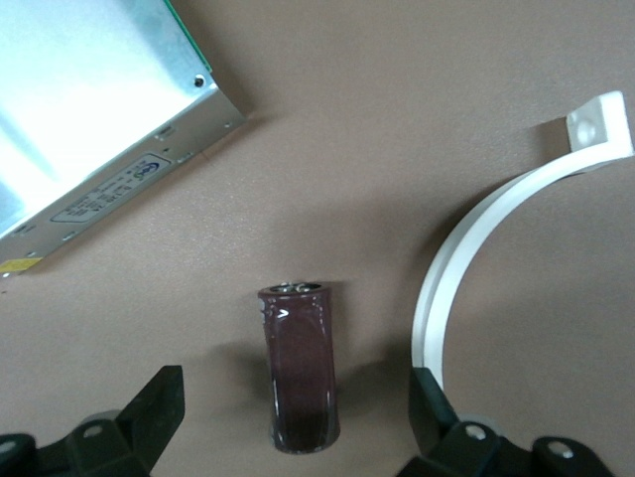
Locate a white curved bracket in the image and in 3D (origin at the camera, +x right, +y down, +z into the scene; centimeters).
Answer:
[458,250], at (5.1, 0.3, 14.1)

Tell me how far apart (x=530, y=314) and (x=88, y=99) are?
0.19 m

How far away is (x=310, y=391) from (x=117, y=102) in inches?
4.96

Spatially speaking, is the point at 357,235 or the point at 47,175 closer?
the point at 47,175

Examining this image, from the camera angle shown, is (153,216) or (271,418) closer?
(271,418)

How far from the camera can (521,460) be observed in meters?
0.10

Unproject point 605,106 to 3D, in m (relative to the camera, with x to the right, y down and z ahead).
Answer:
(0.103, -0.049, 0.138)

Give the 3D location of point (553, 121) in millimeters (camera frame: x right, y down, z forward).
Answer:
(99, -52, 163)

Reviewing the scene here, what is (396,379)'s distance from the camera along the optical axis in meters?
0.17

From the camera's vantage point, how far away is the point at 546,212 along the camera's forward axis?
0.16 meters

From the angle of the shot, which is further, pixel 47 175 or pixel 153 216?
pixel 153 216

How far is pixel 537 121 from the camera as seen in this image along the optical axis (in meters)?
0.16

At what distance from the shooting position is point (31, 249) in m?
0.16

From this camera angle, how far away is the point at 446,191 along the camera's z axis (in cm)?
16.5

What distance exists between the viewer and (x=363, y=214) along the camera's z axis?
0.550 feet

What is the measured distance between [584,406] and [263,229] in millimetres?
160

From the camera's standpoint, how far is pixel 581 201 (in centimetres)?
16.3

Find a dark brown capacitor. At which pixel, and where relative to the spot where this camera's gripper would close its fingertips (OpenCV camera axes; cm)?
(300, 373), offset (0.2, -1.2, -1.7)

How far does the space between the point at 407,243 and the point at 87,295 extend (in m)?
0.15

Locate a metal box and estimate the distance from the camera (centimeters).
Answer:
[90, 130], 13.4 centimeters
